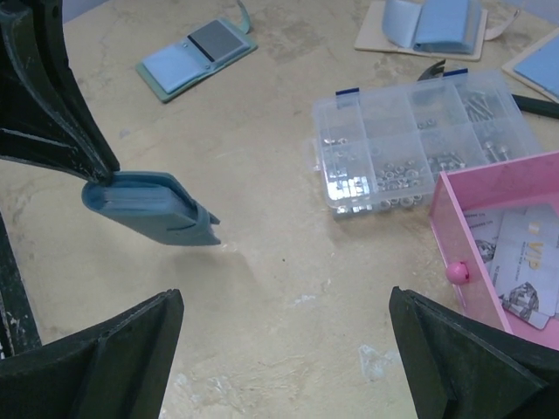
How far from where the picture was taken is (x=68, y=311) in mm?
395

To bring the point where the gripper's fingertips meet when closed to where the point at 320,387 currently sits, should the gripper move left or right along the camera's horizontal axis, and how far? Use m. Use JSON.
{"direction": "right", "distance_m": 0.032}

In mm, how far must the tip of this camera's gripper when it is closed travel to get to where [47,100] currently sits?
195

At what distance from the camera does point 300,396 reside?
1.026 ft

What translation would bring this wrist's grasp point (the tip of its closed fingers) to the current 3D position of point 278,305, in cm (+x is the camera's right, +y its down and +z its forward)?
(-0.3, 5.3, 21.0)

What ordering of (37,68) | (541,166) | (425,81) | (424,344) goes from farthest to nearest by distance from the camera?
1. (425,81)
2. (541,166)
3. (37,68)
4. (424,344)

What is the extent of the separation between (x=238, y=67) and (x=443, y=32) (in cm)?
27.5

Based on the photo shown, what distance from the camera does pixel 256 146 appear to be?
0.46 metres

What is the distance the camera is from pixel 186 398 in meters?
0.33

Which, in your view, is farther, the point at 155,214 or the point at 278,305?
the point at 278,305

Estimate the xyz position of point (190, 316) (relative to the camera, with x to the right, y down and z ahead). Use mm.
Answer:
(-85, 103, 367)

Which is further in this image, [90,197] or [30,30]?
[90,197]

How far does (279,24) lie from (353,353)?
47.9 cm

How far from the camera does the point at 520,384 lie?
6.3 centimetres

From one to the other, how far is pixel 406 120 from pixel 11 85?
33.0 cm

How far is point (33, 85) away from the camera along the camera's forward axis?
221mm

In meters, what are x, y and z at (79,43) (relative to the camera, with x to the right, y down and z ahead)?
(-0.336, -0.280, 0.647)

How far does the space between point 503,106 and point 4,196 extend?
599 mm

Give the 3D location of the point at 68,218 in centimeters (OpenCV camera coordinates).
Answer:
(-25.2, 1.1, 45.8)

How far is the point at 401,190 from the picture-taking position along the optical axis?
34.9 cm

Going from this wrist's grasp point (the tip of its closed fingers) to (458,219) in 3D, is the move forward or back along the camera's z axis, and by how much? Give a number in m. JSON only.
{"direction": "forward", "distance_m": 0.141}

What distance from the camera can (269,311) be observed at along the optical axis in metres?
0.35

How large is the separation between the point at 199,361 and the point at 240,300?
65 millimetres

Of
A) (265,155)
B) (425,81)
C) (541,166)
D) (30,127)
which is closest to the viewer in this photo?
(30,127)

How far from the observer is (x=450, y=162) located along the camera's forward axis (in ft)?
1.16

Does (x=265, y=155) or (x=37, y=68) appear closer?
(x=37, y=68)

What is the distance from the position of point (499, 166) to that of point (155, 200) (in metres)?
0.28
